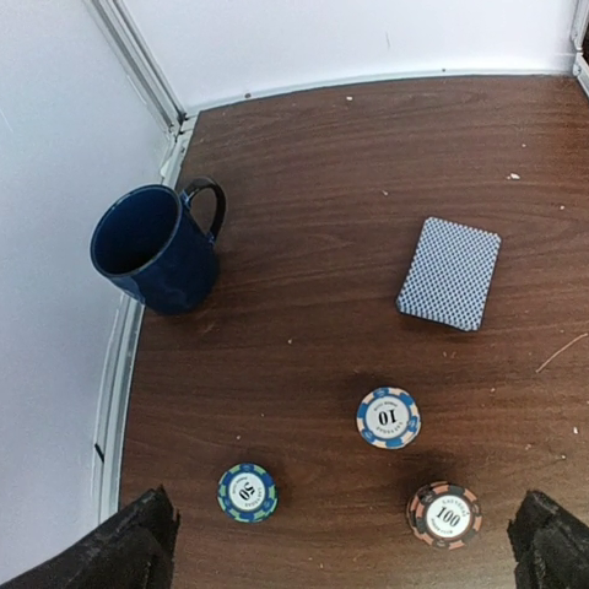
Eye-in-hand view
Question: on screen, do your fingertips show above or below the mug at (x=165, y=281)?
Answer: below

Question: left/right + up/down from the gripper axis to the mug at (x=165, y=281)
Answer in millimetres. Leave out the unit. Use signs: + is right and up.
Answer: [-140, -21]

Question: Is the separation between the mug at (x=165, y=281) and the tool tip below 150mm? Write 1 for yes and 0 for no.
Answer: 0

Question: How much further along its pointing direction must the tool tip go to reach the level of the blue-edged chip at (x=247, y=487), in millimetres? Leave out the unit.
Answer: 122

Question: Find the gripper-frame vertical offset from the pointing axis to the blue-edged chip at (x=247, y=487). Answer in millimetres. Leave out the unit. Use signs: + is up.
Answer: -134

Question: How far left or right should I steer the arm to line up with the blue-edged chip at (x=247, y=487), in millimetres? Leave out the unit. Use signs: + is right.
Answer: -65

